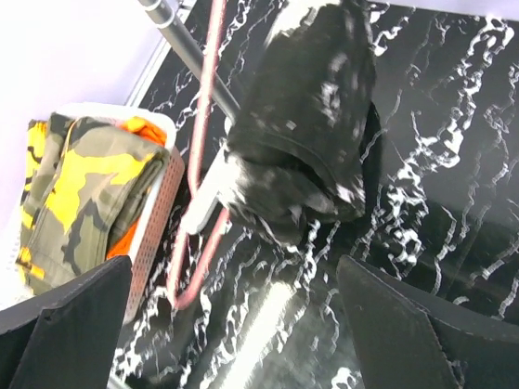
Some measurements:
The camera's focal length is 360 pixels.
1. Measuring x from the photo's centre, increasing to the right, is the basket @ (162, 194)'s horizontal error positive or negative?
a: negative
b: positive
a
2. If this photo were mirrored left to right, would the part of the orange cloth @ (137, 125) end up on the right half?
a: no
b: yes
b
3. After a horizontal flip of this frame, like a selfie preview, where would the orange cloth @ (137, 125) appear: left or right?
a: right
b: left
a
